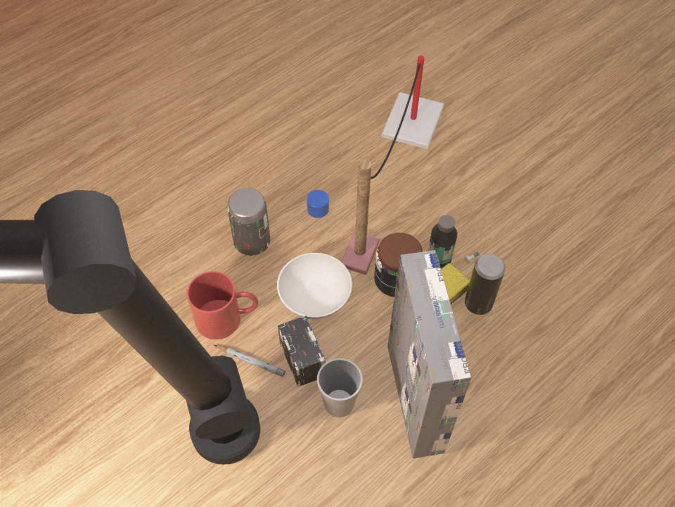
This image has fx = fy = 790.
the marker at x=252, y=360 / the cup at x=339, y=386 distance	0.5 ft
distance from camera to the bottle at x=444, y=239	4.7 ft
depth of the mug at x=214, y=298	4.8 ft
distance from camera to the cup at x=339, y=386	4.5 ft
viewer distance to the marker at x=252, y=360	4.6 ft
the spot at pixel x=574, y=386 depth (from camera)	4.6 ft
